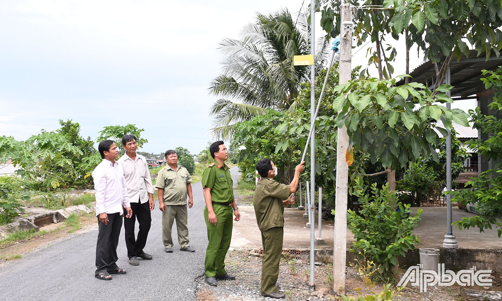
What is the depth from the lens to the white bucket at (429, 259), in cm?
493.0
